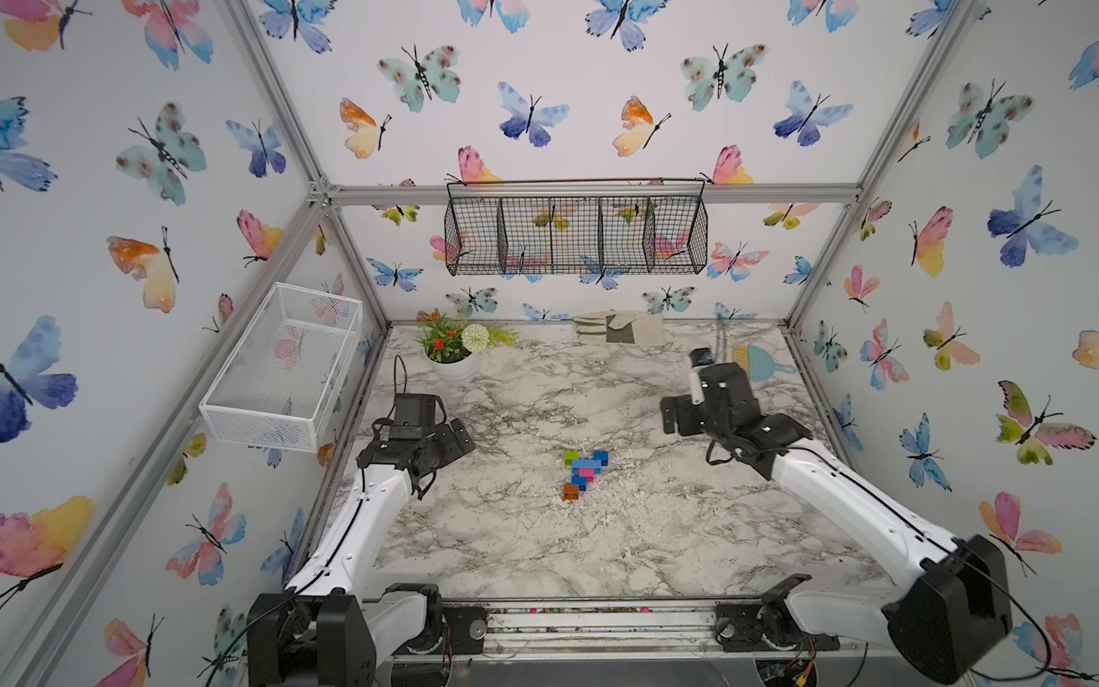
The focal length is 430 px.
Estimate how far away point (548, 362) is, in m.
1.15
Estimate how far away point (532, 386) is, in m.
1.11
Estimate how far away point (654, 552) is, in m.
0.84
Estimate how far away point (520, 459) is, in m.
0.97
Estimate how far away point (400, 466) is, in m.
0.56
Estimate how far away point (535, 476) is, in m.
0.94
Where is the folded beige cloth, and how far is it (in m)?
(628, 327), 1.222 m
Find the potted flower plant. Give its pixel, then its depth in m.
(451, 347), 0.979 m
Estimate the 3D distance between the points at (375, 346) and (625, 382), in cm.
72.5
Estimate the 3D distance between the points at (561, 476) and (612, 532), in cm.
15.9
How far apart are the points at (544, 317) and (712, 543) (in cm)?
73.6
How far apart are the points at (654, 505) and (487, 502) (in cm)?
35.0
